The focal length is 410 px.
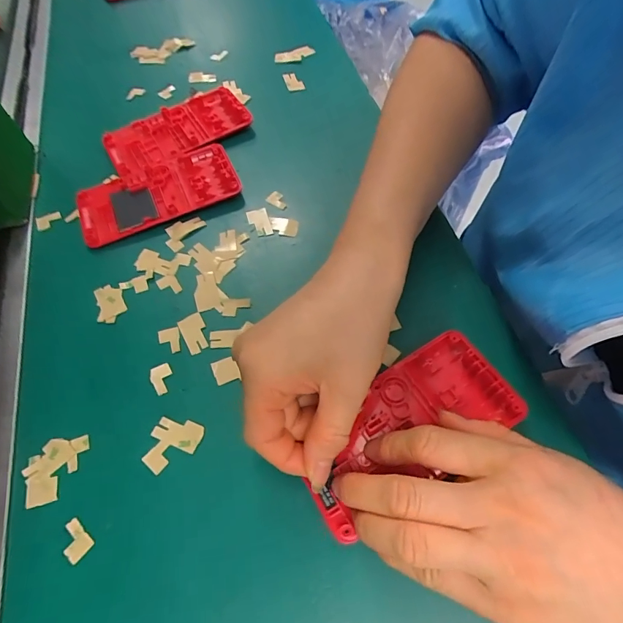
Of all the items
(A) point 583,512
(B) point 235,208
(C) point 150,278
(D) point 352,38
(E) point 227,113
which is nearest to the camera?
(A) point 583,512

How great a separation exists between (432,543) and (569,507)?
54 mm

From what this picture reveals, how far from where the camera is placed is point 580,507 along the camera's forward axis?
6.35 inches

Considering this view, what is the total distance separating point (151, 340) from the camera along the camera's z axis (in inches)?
10.52

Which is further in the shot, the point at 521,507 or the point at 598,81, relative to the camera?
the point at 598,81

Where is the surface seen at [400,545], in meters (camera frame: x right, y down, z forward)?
(0.035, 0.093, 0.165)

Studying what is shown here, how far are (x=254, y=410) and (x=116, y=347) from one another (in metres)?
0.12

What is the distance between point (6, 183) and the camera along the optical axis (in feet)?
1.01

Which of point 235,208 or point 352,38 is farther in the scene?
point 352,38

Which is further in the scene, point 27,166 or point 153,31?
point 153,31

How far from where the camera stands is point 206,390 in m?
0.25

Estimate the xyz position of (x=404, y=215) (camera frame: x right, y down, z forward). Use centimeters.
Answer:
(4.9, -5.1, 22.0)

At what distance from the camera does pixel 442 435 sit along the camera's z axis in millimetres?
187

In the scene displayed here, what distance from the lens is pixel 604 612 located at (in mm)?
151

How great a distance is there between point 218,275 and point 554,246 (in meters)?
0.21

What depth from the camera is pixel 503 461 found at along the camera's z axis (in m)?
0.17

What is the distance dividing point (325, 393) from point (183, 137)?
271mm

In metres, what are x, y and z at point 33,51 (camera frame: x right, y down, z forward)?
(-0.316, -0.295, 0.470)

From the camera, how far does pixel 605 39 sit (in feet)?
0.59

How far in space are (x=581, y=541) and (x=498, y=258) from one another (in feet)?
0.53

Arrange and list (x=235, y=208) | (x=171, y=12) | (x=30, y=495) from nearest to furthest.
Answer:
(x=30, y=495) → (x=235, y=208) → (x=171, y=12)

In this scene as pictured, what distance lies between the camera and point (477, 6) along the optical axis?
24.5cm
